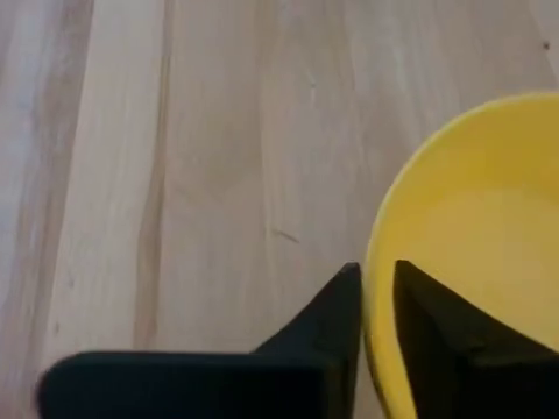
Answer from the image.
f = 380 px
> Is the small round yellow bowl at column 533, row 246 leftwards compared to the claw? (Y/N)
N
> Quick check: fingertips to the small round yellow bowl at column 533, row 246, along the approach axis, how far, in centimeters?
approx. 2.6 cm
